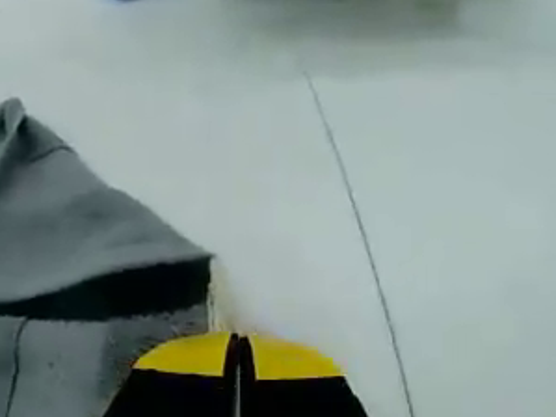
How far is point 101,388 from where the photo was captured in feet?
0.423

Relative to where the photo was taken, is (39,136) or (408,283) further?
(39,136)

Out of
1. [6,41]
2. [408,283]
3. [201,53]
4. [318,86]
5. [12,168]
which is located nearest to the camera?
[408,283]

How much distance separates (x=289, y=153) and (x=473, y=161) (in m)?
0.107

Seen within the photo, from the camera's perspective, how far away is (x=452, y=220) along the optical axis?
0.601 ft

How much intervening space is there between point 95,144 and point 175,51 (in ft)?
0.362

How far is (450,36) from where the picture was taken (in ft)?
0.949

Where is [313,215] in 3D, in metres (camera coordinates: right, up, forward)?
(0.017, -0.003, 0.189)

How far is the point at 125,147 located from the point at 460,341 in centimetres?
20.5

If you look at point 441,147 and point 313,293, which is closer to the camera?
point 313,293

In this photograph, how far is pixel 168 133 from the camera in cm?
22.7

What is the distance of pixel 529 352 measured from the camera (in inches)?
5.47

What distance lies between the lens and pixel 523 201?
0.611ft

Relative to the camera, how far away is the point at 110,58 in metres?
0.285

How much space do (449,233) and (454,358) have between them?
0.062m

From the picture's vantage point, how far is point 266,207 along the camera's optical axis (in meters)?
0.192

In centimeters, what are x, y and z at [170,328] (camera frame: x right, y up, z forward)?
(-4.0, -4.8, 14.4)

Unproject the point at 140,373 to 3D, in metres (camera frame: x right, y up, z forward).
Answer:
(-0.031, -0.040, 0.084)

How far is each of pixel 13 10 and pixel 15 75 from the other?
208 millimetres

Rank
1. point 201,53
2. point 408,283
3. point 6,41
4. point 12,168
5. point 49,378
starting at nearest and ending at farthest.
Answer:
point 49,378, point 408,283, point 12,168, point 201,53, point 6,41

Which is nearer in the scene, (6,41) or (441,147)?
(441,147)

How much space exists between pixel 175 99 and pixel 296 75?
0.084m

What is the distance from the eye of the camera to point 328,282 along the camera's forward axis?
0.550 ft
